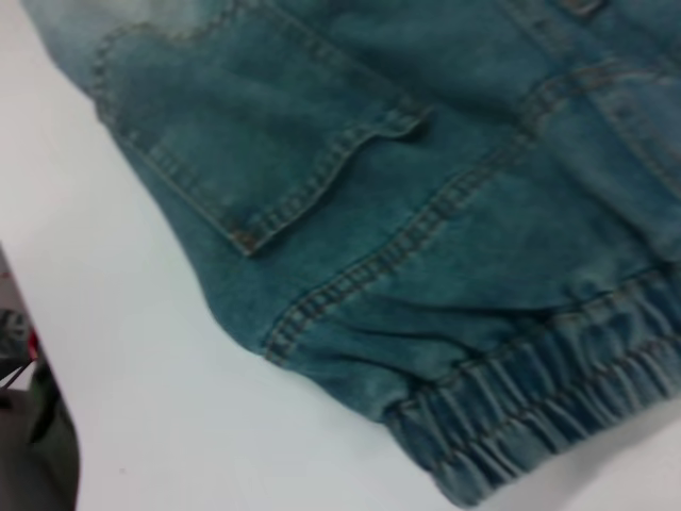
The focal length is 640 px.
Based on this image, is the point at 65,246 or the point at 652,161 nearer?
the point at 652,161

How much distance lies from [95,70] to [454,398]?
9.26 inches

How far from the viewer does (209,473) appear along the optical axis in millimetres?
268

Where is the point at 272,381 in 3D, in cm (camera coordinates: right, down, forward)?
(-3.1, 5.3, 27.3)

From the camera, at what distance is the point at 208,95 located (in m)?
0.30

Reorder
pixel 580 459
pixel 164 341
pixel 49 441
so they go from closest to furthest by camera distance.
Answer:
pixel 580 459 → pixel 164 341 → pixel 49 441

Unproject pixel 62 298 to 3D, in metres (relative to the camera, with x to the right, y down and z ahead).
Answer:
(-0.136, 0.020, 0.311)

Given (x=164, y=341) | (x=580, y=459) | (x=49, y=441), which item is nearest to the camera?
(x=580, y=459)

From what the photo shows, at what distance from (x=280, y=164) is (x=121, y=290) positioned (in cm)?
9.7

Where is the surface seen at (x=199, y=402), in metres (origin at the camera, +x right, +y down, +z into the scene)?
(-0.063, 0.063, 0.278)

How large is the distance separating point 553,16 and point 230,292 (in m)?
0.18

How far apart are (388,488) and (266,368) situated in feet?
0.23

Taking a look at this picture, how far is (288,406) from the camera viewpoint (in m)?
0.27

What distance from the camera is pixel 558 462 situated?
23.8 cm

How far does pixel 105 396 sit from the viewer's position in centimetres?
29.0

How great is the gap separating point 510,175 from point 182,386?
16.6 centimetres

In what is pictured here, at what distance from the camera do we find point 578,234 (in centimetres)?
24.9

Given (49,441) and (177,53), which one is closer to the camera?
(177,53)

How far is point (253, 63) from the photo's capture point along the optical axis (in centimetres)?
31.0

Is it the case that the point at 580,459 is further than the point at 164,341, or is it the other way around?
the point at 164,341

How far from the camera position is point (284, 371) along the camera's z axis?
0.27 m

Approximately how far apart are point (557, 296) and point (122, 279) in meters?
0.19

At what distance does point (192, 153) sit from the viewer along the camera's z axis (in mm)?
296
